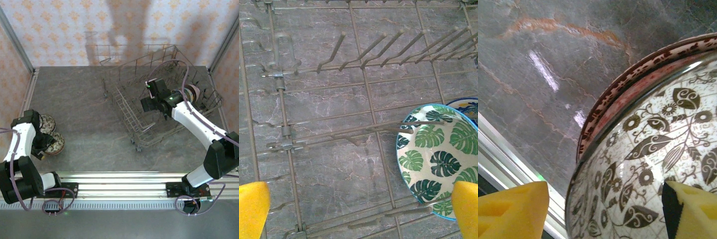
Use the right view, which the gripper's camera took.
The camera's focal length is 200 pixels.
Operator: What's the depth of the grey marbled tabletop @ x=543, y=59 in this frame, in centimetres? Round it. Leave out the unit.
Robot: 13
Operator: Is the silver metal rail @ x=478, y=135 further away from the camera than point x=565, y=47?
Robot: Yes
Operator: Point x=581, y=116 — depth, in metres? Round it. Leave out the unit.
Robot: 0.15
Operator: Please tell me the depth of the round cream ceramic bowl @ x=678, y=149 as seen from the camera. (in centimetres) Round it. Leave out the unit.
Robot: 11
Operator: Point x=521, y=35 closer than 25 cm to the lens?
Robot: Yes
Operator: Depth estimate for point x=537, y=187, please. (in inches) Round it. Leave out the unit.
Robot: 3
